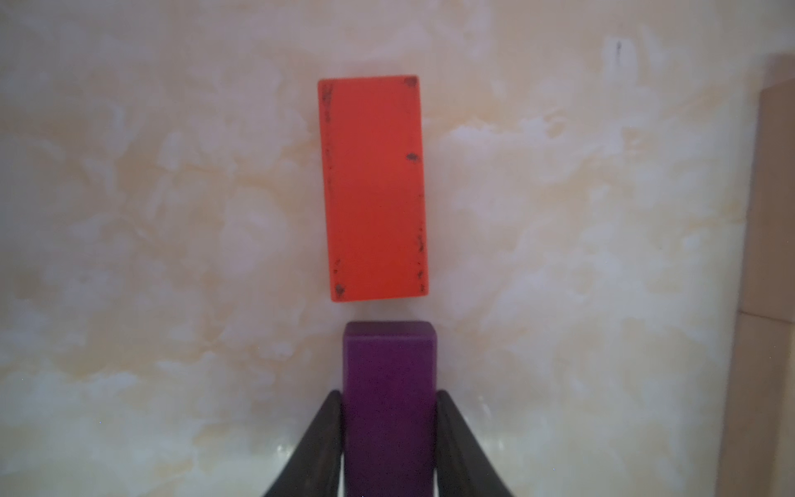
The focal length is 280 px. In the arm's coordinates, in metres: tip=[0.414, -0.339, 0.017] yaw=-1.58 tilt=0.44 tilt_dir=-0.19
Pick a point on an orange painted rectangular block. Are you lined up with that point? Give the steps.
Orange painted rectangular block: at (371, 125)
Going straight down, the gripper lands at: (389, 404)
Gap right in the picture ≈ -0.006 m
Gap up in the picture ≈ 0.084 m
Picture right, in the arm's axes = (cos(yaw), sin(yaw)) = (cos(-1.58), sin(-1.58)) = (-0.009, -1.000)
Picture up, in the arm's axes = (-sin(yaw), cos(yaw)) = (1.000, -0.009)
Move = gap right · picture right + gap up · picture up = -0.006 · (-0.009, -1.000) + 0.084 · (1.000, -0.009) = (0.084, 0.005) m
Target = tip + move = (0.414, -0.339) + (0.084, 0.005) = (0.498, -0.334) m
Length of the move = √(0.084² + 0.005²) = 0.084 m
Lined up (within 0.02 m)? 0.084 ≥ 0.02, so no
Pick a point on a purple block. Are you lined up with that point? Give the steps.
Purple block: at (387, 351)
Going straight down, the gripper lands at: (389, 404)
Gap right in the picture ≈ -0.001 m
Gap up in the picture ≈ 0.022 m
Picture right, in the arm's axes = (cos(yaw), sin(yaw)) = (cos(-1.58), sin(-1.58)) = (-0.009, -1.000)
Picture up, in the arm's axes = (-sin(yaw), cos(yaw)) = (1.000, -0.009)
Move = gap right · picture right + gap up · picture up = -0.001 · (-0.009, -1.000) + 0.022 · (1.000, -0.009) = (0.022, 0.001) m
Target = tip + move = (0.414, -0.339) + (0.022, 0.001) = (0.436, -0.338) m
Length of the move = √(0.022² + 0.001²) = 0.022 m
Lined up (within 0.02 m)? 0.022 ≥ 0.02, so no
